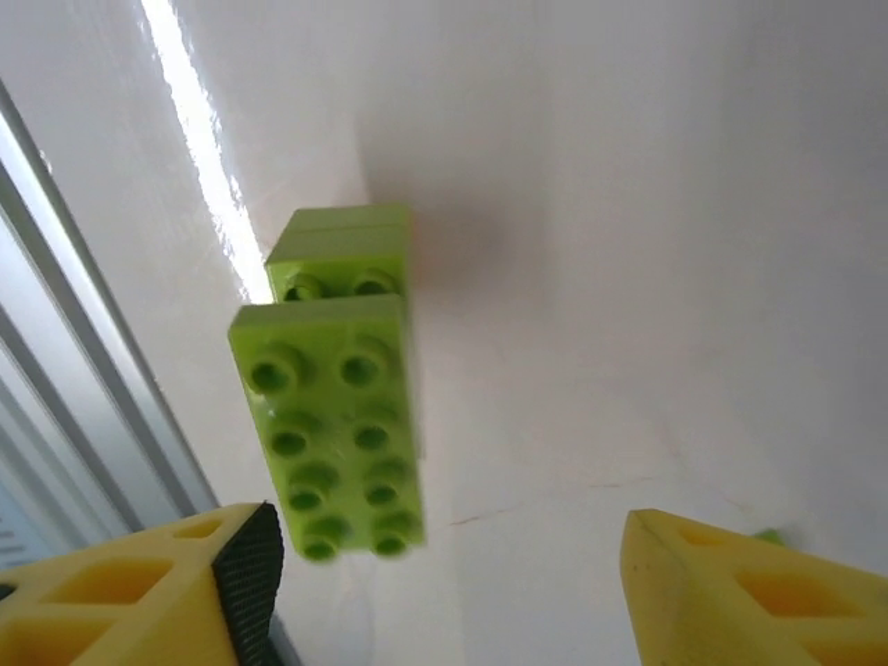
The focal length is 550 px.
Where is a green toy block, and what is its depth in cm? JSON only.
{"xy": [322, 368], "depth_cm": 10.4}
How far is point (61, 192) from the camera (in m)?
0.19
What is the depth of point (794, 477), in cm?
27.7
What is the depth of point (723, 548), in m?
0.07
